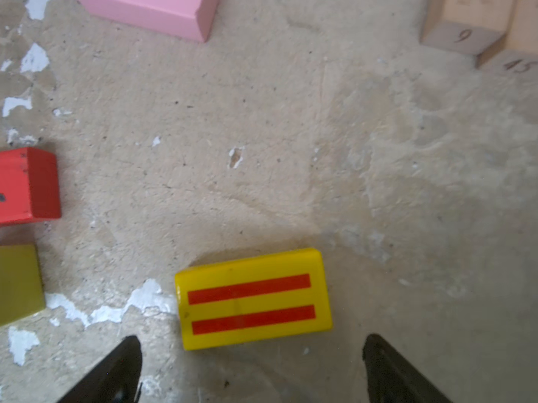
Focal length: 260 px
How far away from the fingertips is the striped yellow block seen at (x=252, y=298)? Reply in plain English.
The striped yellow block seen at (x=252, y=298) is located 1.7 cm from the end effector's fingertips.
